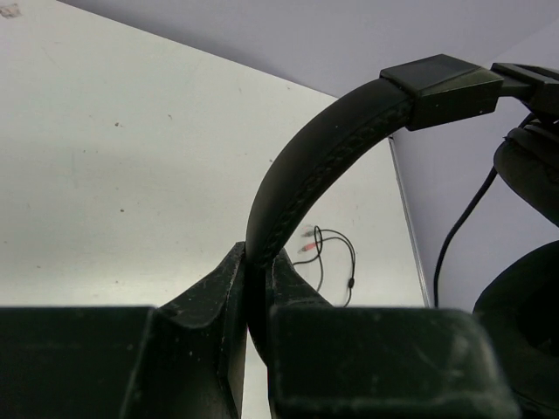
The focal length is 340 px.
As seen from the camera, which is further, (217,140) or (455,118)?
(217,140)

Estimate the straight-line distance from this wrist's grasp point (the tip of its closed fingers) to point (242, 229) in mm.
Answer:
457

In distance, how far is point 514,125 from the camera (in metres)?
0.73

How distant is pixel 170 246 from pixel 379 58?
0.60 meters

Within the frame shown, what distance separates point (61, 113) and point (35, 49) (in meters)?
0.11

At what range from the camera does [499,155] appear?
12.4 centimetres

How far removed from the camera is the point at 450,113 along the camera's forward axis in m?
0.10

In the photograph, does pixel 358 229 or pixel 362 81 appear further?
pixel 362 81

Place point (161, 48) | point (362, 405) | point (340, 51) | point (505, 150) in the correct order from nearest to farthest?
point (362, 405) → point (505, 150) → point (161, 48) → point (340, 51)

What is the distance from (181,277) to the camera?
1.713 ft

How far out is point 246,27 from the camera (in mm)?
650

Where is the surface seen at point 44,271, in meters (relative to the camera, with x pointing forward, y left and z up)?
(0.431, 0.291, -0.075)

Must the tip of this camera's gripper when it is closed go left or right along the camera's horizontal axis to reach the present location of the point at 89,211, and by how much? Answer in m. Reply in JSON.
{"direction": "left", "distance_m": 0.254}

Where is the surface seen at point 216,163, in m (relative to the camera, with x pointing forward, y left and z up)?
(0.618, 0.102, 0.088)

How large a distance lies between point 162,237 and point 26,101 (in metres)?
0.27

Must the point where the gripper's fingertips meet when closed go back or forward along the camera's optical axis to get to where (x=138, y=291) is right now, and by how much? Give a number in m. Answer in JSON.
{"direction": "forward", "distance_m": 0.334}

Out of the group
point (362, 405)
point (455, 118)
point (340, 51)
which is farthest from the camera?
point (340, 51)

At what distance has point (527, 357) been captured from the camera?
0.15 meters

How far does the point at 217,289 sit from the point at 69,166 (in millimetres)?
489

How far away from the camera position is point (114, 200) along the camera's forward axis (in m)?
0.51

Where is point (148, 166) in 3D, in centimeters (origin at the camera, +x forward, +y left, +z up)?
(54.8, 20.0, 7.4)

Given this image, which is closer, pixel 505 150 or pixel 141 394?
pixel 141 394

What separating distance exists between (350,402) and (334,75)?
847 mm

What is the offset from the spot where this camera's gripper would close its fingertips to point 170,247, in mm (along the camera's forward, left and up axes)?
(378, 152, -37)

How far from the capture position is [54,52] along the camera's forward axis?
52.3 centimetres

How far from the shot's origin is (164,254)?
0.52 metres

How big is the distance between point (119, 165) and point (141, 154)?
42 mm
